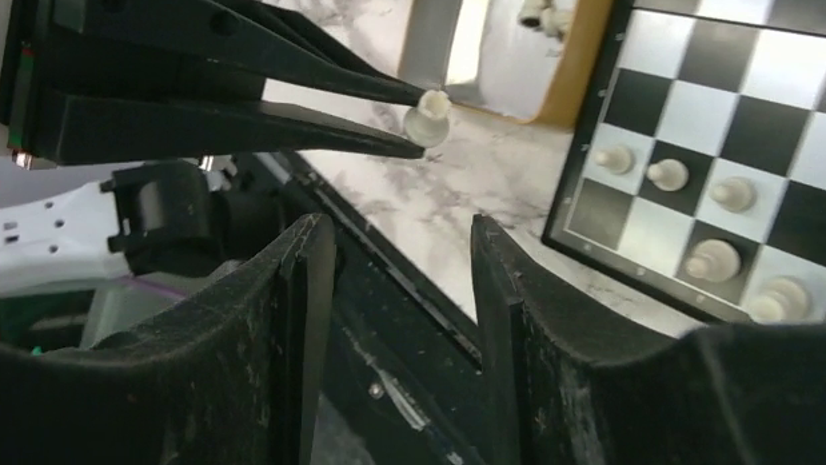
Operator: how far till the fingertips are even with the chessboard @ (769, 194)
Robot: 0.071 m
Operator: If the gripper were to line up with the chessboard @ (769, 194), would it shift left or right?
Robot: right
